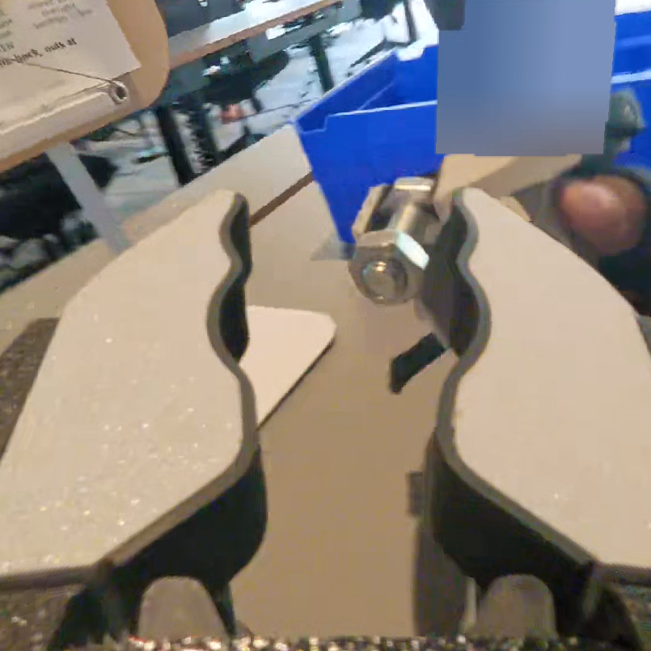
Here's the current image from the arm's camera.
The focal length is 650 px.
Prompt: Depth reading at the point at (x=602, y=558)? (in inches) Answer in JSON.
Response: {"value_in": 2.5}

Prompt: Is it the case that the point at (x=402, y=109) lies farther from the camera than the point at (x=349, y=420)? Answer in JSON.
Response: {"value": true}

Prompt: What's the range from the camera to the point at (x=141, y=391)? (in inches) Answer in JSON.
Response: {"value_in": 3.2}

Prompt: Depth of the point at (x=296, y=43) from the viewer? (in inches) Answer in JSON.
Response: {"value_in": 109.4}

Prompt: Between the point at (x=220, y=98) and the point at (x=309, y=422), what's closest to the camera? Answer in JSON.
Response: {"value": "point at (x=309, y=422)"}

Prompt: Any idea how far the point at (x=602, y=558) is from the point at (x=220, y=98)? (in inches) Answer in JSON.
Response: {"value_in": 119.8}

